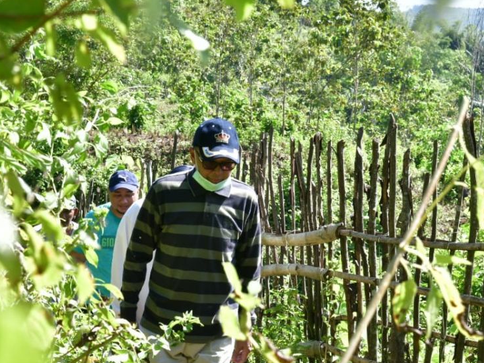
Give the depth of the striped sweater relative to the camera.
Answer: 4.5 meters
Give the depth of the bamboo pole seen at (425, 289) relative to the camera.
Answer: 5.0 meters
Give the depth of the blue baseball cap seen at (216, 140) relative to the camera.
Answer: 4.6 meters
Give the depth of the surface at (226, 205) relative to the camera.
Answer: 4.6 meters
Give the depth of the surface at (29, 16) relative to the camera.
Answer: 2.1 meters
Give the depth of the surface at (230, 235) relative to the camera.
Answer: 4.6 meters
